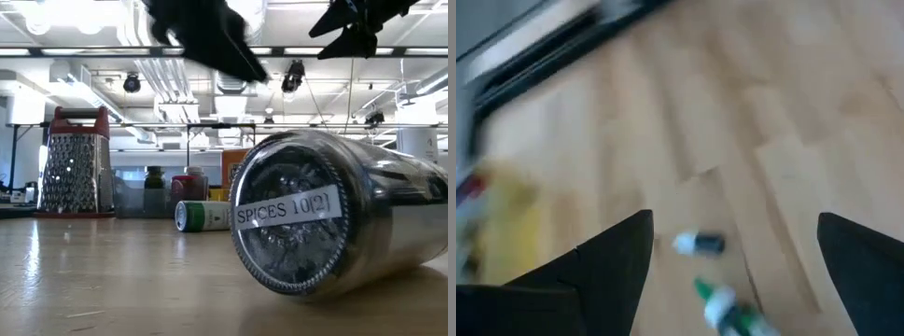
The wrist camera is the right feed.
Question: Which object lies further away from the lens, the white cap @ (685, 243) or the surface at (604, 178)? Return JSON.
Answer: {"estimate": "surface at (604, 178)"}

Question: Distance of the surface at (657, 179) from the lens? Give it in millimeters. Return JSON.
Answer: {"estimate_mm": 336}

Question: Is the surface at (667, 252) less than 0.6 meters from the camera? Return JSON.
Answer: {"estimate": true}

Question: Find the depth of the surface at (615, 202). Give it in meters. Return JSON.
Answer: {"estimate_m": 0.352}

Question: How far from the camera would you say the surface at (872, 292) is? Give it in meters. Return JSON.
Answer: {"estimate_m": 0.072}

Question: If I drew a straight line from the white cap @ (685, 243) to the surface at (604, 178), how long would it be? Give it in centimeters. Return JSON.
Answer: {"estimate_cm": 14.6}

